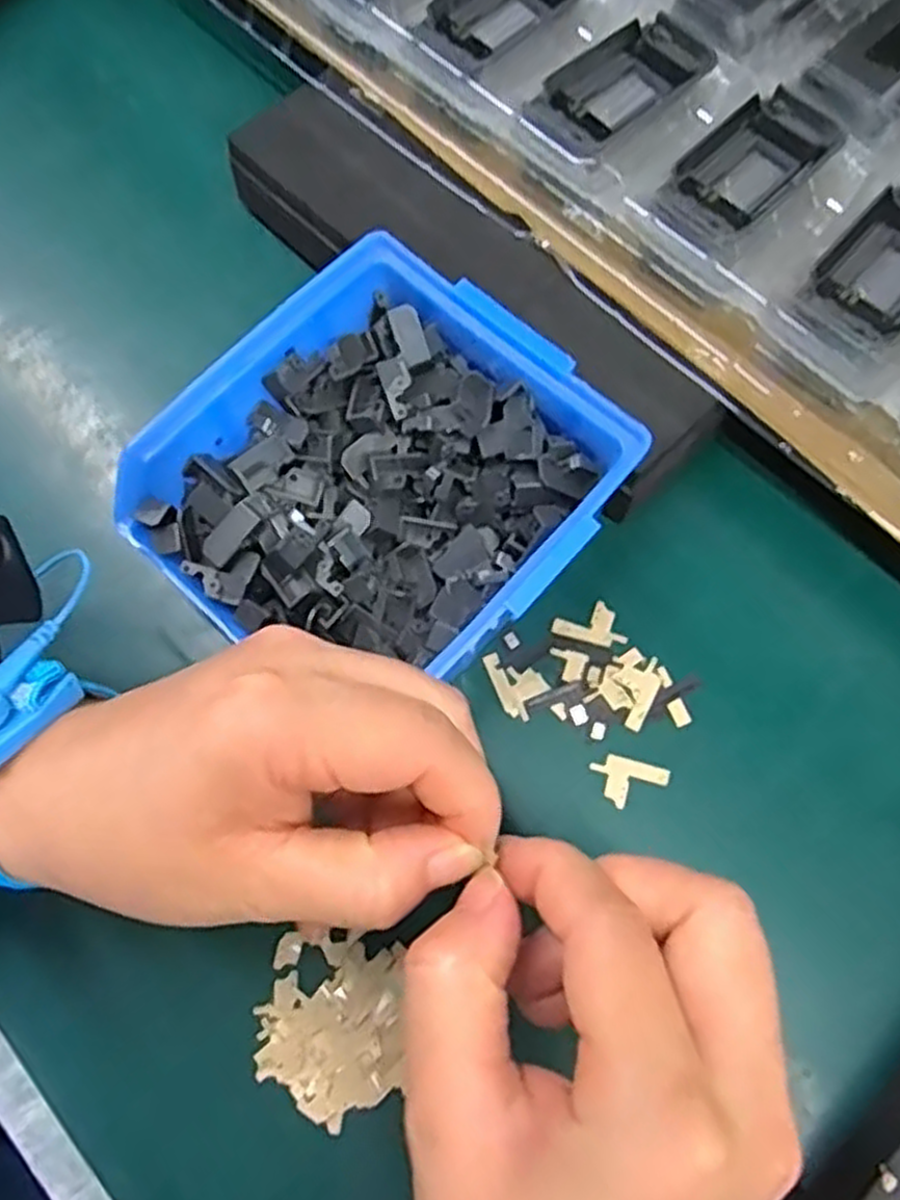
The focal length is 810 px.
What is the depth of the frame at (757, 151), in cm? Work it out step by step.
Edges: (697, 213), (811, 109)
Physical size ≈ 5.6 cm
Apparent size = √((811 − 697)² + (213 − 109)²) = 154 px
Depth = focal length × physical size / apparent size = 810 × 5.6 / 154 = 29.5 cm
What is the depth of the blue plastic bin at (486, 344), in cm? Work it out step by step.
Edges: (524, 323), (222, 635)
Physical size ≈ 14.9 cm
Apparent size = √((524 − 222)² + (635 − 323)²) = 434 px
Depth = focal length × physical size / apparent size = 810 × 14.9 / 434 = 27.8 cm
